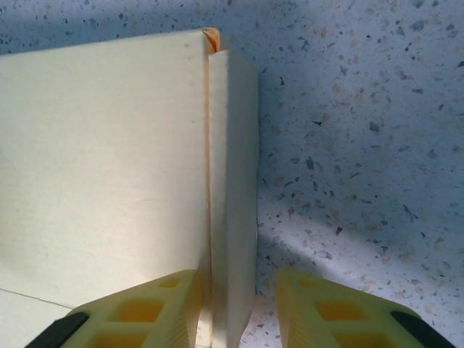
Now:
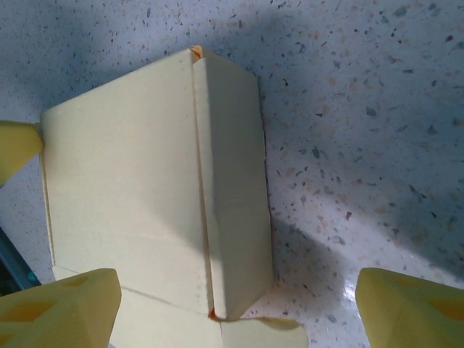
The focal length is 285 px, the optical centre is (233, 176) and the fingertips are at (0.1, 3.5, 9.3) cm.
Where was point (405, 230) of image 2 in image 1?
[394, 247]
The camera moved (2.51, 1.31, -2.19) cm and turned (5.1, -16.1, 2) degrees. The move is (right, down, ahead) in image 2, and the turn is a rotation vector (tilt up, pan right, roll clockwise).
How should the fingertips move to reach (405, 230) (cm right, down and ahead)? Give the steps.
Same point in image 1: (394, 247)
Lens distortion: small
Corrected for the turn = (394, 247) rotated by (-5.1, 16.1, -2) degrees = (536, 287)
Disparity in x = 536 - 405 = 131 px
Pixels from centre = 536 - 233 = 303 px
Depth = (focal length * move right - pixels from centre * move ahead) / disparity = (285 * 2.51 - 303 * (-2.19)) / 131 = (715.35 - (-663.57)) / 131 = 1378.92 / 131 = 10.5 cm
Right of the camera = (x - centre x) * depth / focal length = (405 - 233) * 10.5 / 285 = 6.3 cm
Down from the camera = (y - centre y) * depth / focal length = (230 - 176) * 10.5 / 285 = 2.0 cm
From the fingertips = (right, down, depth) - fingertips = (6.3, 2.0, 10.5) - (0.1, 3.5, 9.3) = (6.2, -1.5, 1.2) cm
Between the fingers? no
